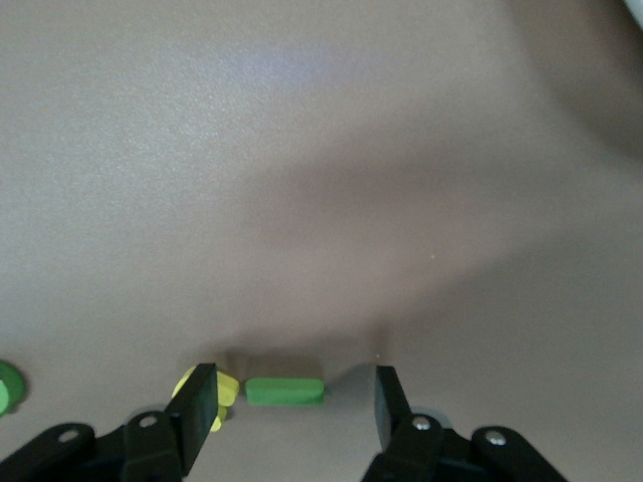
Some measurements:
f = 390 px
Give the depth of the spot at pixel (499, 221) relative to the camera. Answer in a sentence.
The range from the camera to the spot at pixel (499, 221) is 14.4cm.

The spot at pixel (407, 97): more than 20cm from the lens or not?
no

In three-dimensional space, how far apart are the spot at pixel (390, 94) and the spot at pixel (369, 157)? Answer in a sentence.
The spot at pixel (369, 157) lies at a distance from the spot at pixel (390, 94) of about 2.2cm.

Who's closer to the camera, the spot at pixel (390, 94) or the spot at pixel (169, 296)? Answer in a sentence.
Of the two, the spot at pixel (390, 94) and the spot at pixel (169, 296), the one nearest the camera is the spot at pixel (390, 94).

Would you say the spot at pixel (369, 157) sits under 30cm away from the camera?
yes

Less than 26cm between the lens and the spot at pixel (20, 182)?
yes

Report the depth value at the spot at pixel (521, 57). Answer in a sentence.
From the lens, the spot at pixel (521, 57) is about 13.0cm away.

